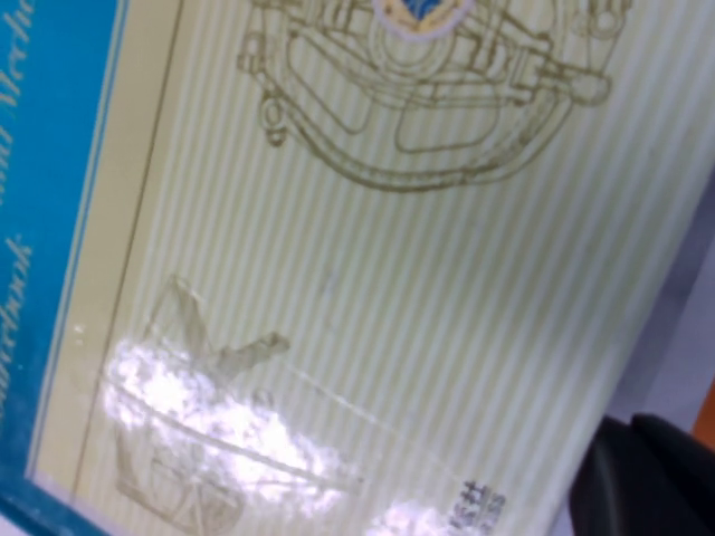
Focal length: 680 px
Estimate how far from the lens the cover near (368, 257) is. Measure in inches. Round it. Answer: 5in
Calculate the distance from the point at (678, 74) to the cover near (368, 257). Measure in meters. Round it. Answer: 0.05m
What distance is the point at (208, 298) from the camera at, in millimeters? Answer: 132mm
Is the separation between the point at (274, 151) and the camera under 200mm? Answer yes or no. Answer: yes
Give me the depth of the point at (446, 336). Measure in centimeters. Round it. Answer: 11cm
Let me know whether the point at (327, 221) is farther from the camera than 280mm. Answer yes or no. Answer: no
